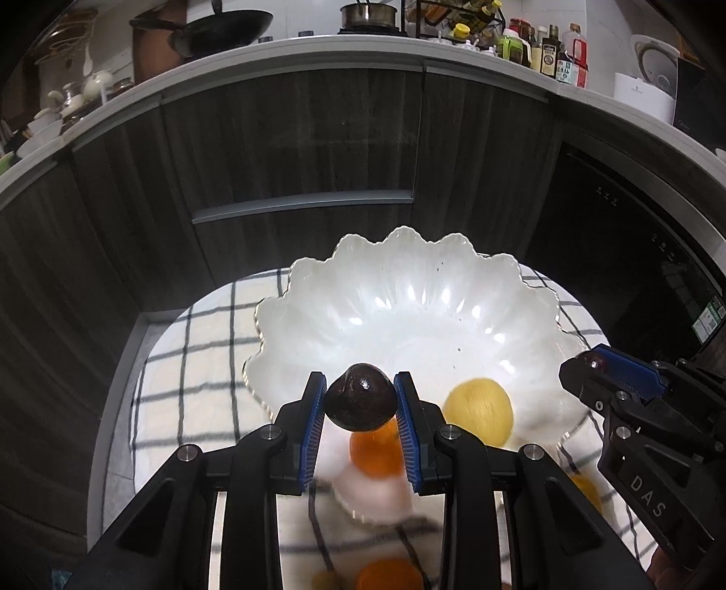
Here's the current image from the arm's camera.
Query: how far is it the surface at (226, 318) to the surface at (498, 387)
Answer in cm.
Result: About 29.4 cm.
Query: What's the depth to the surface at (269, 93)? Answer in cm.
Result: About 45.8 cm.
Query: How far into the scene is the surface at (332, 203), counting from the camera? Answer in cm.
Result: About 66.3 cm.
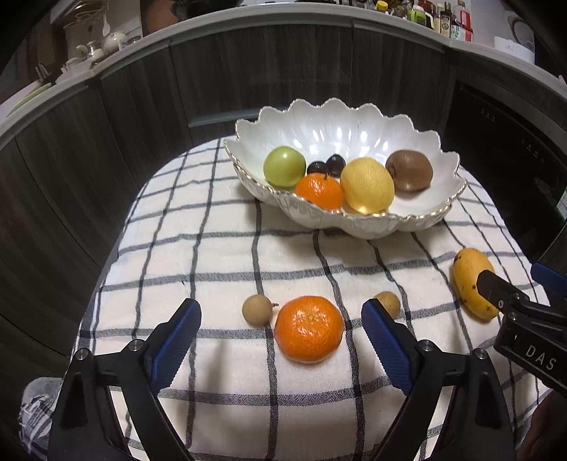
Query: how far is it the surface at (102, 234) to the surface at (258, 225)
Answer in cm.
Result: About 84.5 cm.
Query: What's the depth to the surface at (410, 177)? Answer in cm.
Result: About 21.1 cm.
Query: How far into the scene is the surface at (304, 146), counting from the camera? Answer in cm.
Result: About 31.5 cm.
